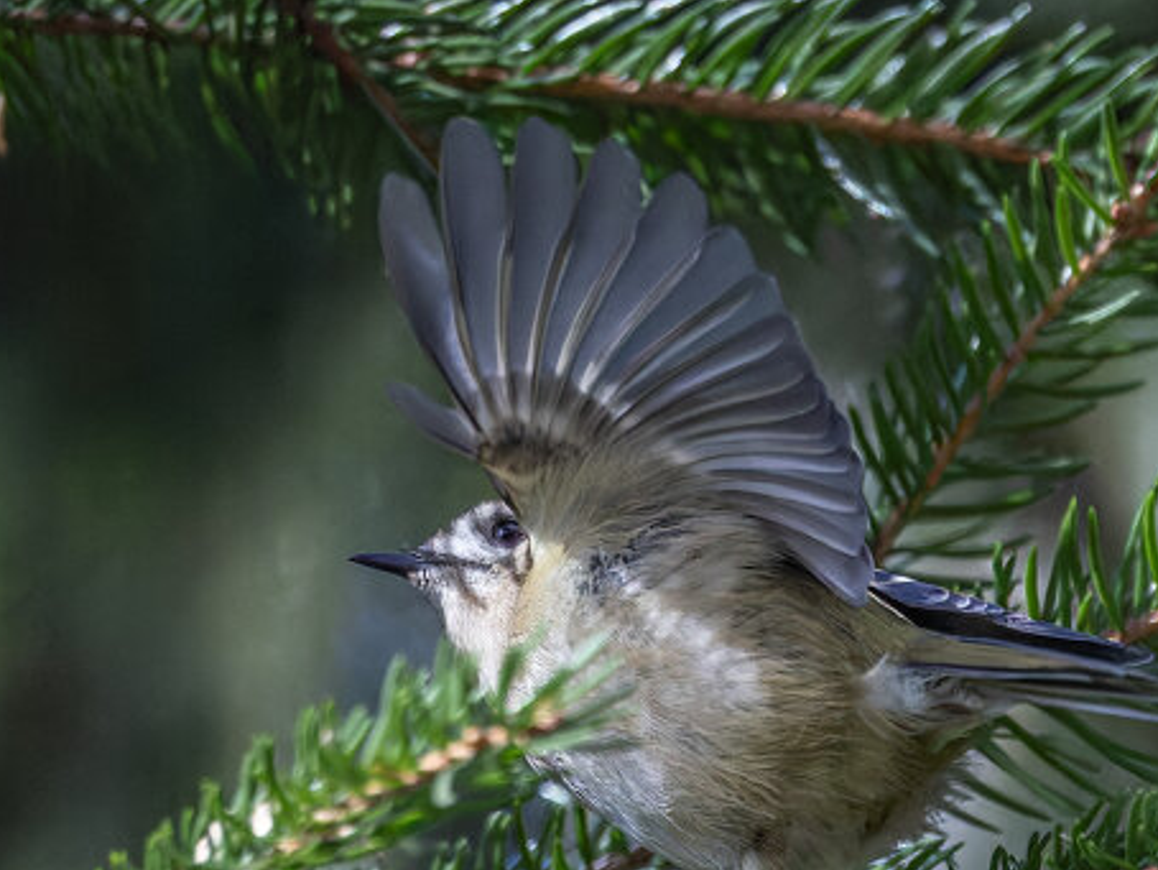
**Need the closer of the surface at column 11, row 394 and the small bird to the camera.**
small bird

**From where this photo was taken, how far away is the surface at column 531, row 858? Use mm. Just the number.**
333

**What is the depth value of the surface at column 59, row 761? Use mm. Just the number.**
481

**What distance separates the surface at column 11, row 394 from the small bird at column 684, row 534? Use mm. Just the number.**
144

**Guess how far the surface at column 235, row 618 is from the lens. Use mm. Just the number.**
481

**how far is the surface at column 235, row 618 from the surface at column 59, row 761 in real life
Use mm. Just the number.**
33

